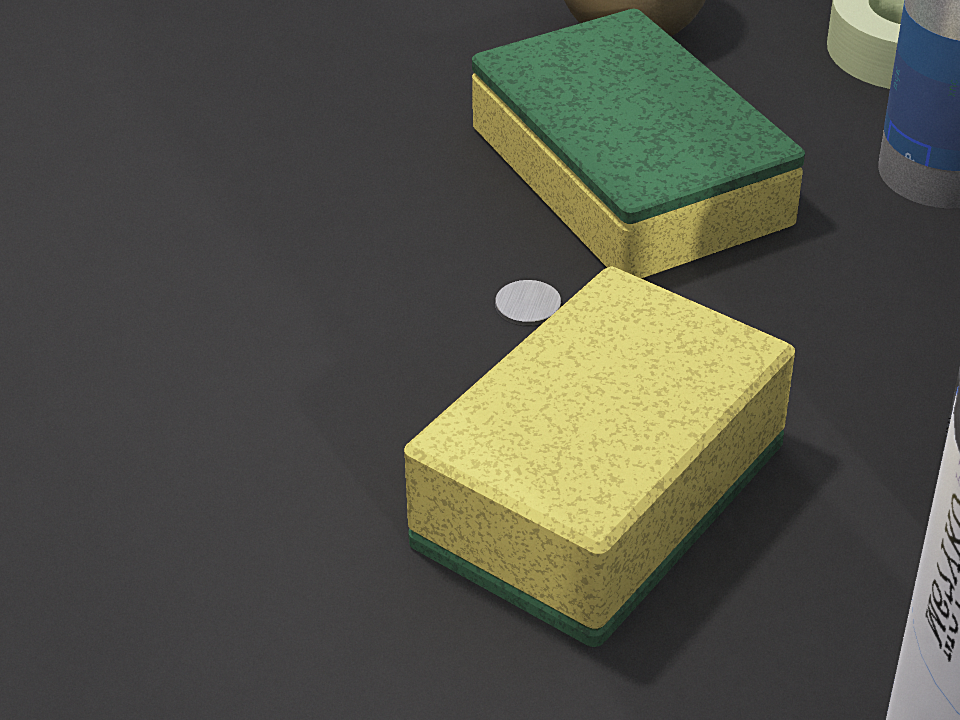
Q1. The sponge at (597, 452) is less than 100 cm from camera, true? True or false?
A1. True

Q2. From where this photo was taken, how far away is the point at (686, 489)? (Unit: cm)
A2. Approximately 46.8 cm.

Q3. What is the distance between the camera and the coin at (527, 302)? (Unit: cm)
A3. It's roughly 56.5 cm from the lens.

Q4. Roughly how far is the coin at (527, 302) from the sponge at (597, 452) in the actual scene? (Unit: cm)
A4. About 11.0 cm.

